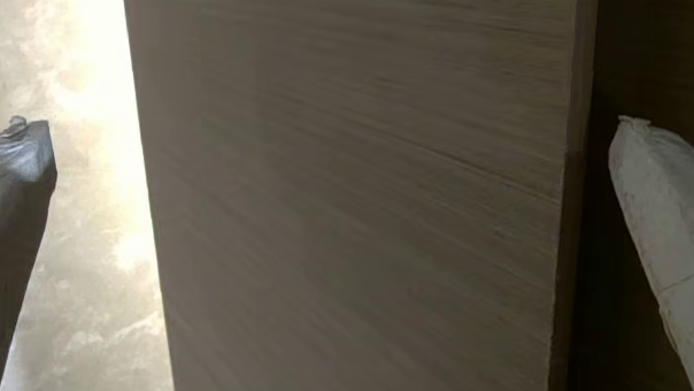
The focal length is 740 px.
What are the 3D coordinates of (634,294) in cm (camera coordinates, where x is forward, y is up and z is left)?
(14.7, -1.9, -5.5)

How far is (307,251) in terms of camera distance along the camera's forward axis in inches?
8.79

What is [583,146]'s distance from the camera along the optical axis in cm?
13.8

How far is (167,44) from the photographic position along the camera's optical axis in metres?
0.300

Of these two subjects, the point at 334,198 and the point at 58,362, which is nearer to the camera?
the point at 334,198

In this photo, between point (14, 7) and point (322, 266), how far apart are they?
41.0 centimetres

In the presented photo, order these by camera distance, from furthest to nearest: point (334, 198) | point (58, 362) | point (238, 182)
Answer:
point (58, 362), point (238, 182), point (334, 198)

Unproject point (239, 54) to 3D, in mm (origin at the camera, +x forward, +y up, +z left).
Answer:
(241, 46, 36)

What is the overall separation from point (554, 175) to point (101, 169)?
50.5 centimetres

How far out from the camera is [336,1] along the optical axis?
0.183 meters

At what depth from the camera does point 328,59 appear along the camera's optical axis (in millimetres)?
192

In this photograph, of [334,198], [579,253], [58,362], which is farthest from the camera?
[58,362]

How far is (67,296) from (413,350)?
1.585ft

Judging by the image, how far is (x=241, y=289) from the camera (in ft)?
0.954

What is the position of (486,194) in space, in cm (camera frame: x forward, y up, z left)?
(15.4, 0.0, -2.8)

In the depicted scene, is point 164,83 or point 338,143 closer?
point 338,143

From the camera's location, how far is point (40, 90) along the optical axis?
1.778 feet

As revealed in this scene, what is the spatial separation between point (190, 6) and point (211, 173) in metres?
0.064

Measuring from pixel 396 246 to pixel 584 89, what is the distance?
2.54 inches

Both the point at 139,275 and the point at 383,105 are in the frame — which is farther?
the point at 139,275

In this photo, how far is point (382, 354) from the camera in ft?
0.652

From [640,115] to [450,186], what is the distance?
0.136 ft

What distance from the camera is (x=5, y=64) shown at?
0.522 m
